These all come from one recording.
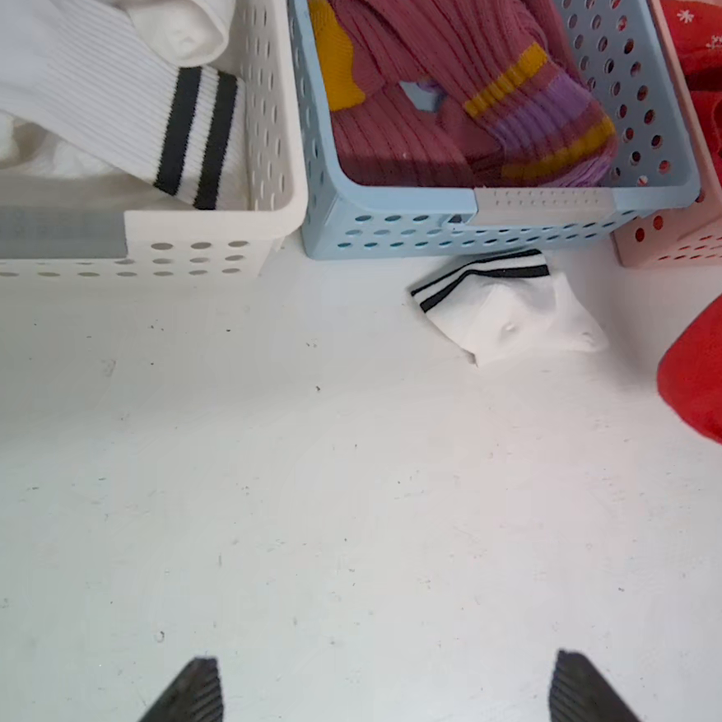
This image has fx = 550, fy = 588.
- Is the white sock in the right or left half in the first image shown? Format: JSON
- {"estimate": "right"}
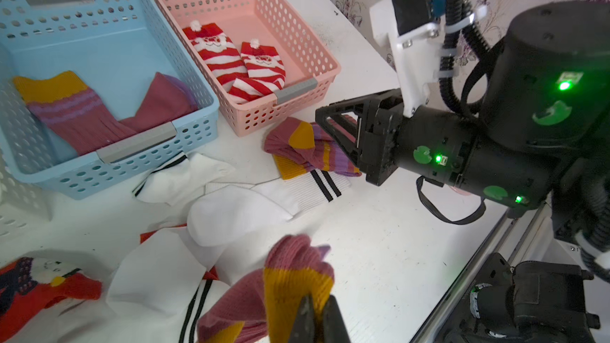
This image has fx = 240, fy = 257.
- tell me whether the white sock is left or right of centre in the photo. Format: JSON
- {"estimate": "left"}
